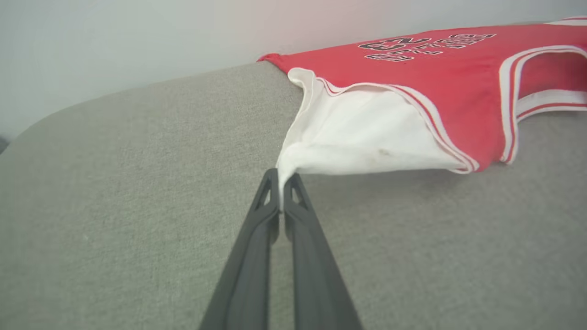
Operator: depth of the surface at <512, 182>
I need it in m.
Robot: 0.170
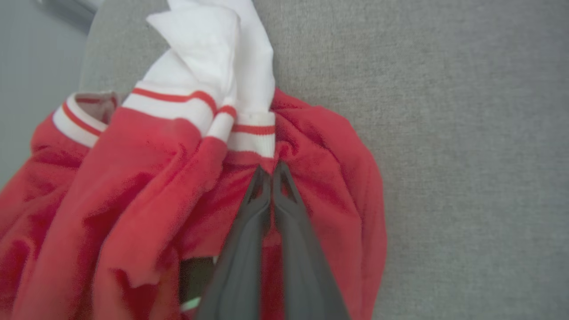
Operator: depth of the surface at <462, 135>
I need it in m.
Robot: 0.110
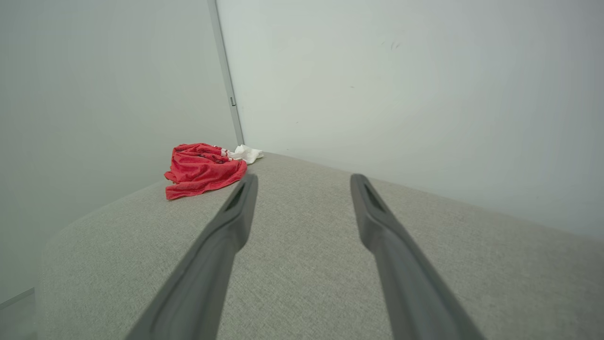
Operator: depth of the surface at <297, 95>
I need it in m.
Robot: 0.743
